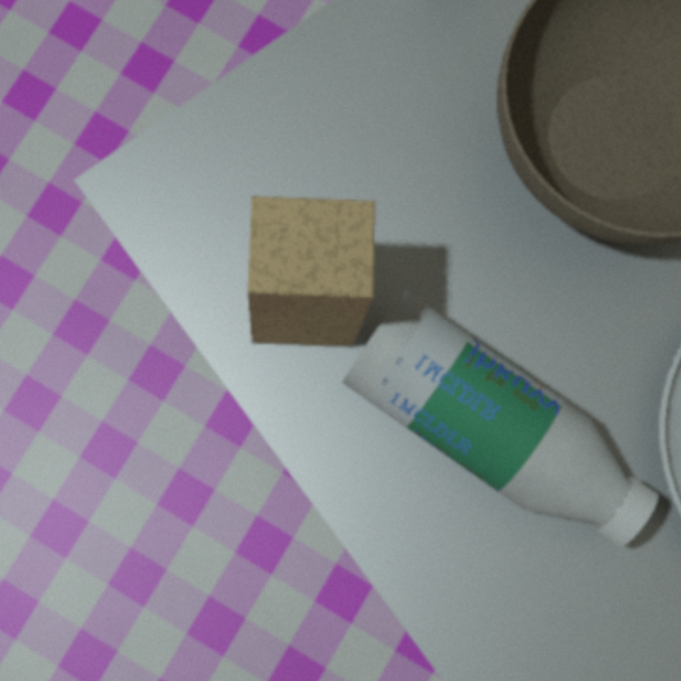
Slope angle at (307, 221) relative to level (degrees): 0
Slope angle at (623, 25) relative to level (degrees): 49
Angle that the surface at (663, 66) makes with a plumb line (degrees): 51
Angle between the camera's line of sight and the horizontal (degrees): 80
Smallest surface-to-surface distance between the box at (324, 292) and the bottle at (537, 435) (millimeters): 7
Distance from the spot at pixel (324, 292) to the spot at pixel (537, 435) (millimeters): 131
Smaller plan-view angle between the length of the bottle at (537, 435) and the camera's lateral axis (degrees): 35
